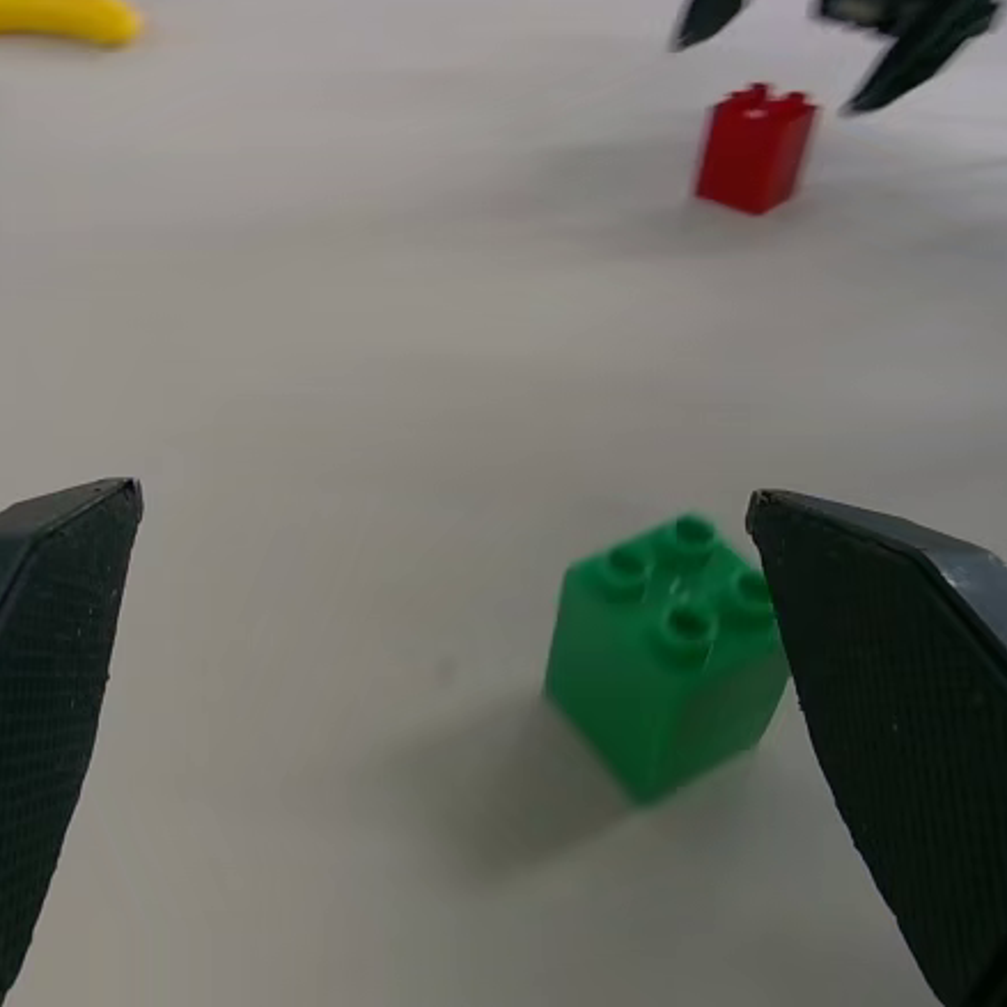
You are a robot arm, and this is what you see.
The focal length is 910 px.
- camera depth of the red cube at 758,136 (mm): 356
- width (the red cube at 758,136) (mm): 41
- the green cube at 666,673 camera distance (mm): 154
